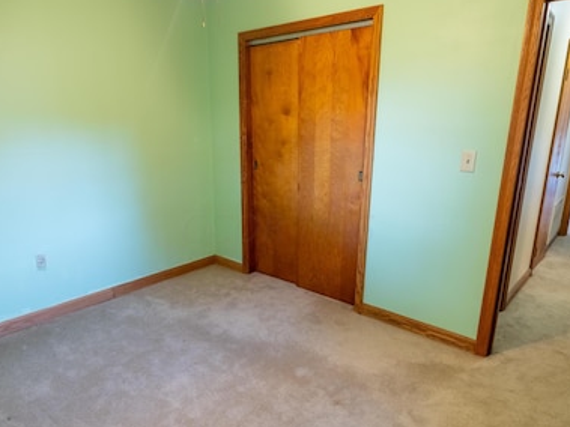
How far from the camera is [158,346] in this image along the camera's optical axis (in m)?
2.32

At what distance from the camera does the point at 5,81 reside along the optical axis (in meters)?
2.26

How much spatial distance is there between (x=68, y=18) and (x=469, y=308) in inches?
121

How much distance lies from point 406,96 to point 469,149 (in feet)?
1.58

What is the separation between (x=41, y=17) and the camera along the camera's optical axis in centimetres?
235

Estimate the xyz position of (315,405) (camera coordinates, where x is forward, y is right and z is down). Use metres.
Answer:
(1.83, 0.15, 0.94)

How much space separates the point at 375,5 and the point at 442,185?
114 cm

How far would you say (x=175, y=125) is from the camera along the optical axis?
10.4 ft

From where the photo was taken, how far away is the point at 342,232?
9.33 feet

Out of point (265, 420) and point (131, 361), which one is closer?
point (265, 420)

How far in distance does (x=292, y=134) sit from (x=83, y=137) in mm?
1493

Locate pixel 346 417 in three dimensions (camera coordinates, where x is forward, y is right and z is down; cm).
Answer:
(176, 29, 96)

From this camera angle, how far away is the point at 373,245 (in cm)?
261

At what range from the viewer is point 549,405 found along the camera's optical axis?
1855 millimetres

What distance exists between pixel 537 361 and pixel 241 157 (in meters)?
2.53

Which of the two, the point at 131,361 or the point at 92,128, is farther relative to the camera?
the point at 92,128

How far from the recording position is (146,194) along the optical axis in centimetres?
307

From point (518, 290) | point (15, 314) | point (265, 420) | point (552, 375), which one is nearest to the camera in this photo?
point (265, 420)

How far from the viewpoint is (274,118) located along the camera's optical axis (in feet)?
10.1

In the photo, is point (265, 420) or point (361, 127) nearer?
point (265, 420)

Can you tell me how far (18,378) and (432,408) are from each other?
2.16m

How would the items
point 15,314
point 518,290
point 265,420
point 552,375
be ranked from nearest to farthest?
point 265,420 → point 552,375 → point 15,314 → point 518,290

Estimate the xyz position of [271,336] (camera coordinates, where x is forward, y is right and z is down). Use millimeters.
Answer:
(2443, -90, 800)
